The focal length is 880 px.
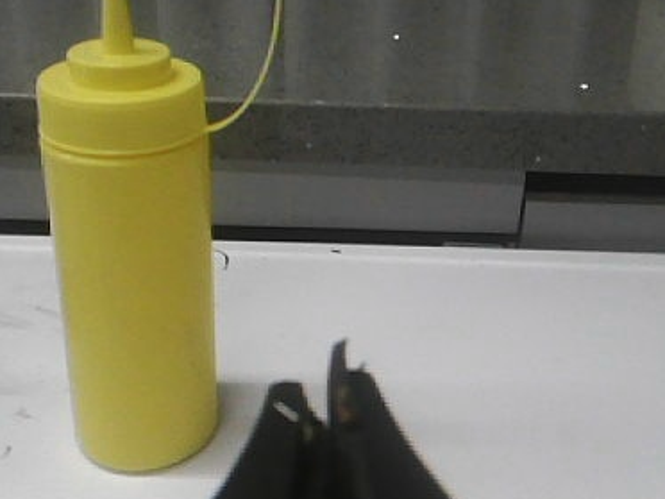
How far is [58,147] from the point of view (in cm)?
31.0

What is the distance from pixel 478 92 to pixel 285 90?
0.395ft

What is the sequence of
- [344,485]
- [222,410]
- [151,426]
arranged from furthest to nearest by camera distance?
1. [222,410]
2. [151,426]
3. [344,485]

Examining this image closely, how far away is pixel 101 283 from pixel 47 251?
0.768 ft

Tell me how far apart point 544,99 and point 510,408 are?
0.206 meters

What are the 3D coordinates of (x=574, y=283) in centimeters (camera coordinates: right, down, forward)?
(14.4, 2.0, 53.0)

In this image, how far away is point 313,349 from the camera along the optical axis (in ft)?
1.507

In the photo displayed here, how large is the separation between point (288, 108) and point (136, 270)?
0.701 ft

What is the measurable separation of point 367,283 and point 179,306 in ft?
0.630

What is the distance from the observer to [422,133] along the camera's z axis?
521mm

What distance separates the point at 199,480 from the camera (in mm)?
372

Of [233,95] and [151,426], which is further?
[233,95]

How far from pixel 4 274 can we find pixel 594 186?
1.193 feet

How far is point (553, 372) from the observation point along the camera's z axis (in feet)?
1.469

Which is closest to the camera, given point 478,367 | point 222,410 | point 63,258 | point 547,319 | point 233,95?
point 63,258

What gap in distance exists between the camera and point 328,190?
55.4cm

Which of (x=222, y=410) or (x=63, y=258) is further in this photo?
(x=222, y=410)

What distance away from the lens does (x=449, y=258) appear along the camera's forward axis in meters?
0.548

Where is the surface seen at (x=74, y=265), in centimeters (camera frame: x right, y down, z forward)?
(-9.8, 0.6, 33.1)

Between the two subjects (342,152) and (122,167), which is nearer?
(122,167)

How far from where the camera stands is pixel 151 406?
35.9 cm

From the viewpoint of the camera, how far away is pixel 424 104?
1.710 feet

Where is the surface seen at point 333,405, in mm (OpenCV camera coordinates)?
(0, 18, 103)
